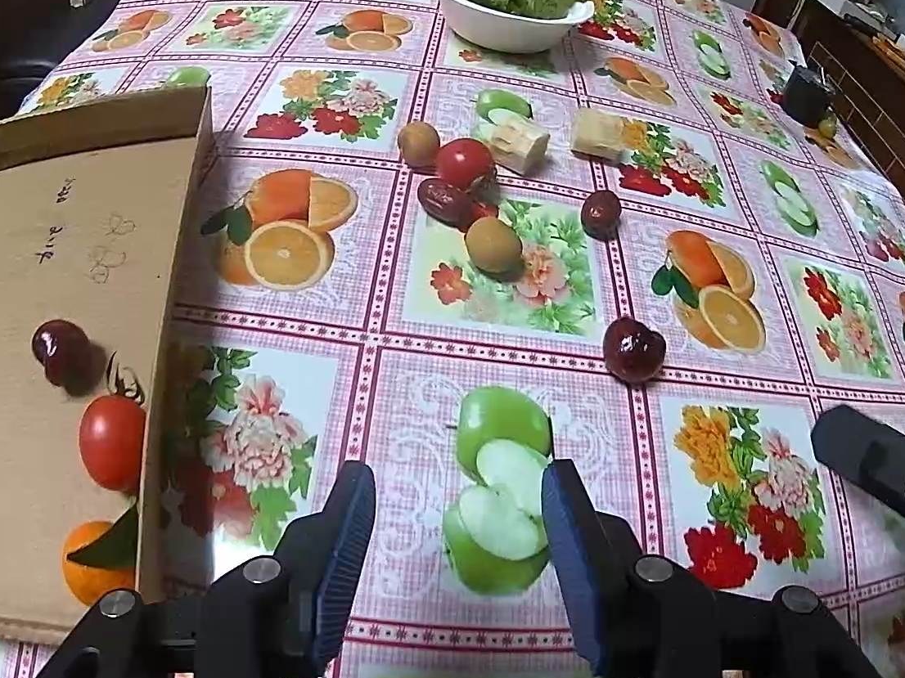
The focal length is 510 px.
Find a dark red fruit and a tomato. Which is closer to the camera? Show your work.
Dark red fruit: at (632, 347), depth ~ 21.0 cm
Tomato: at (111, 442), depth ~ 14.3 cm
Compare the depths: 14.3 < 21.0
Closer to the camera: tomato
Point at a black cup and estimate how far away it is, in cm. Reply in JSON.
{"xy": [805, 91], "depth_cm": 40.5}
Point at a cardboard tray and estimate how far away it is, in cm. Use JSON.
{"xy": [180, 231], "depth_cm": 19.5}
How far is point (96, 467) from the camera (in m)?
0.141
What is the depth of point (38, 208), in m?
0.221
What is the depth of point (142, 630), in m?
0.061
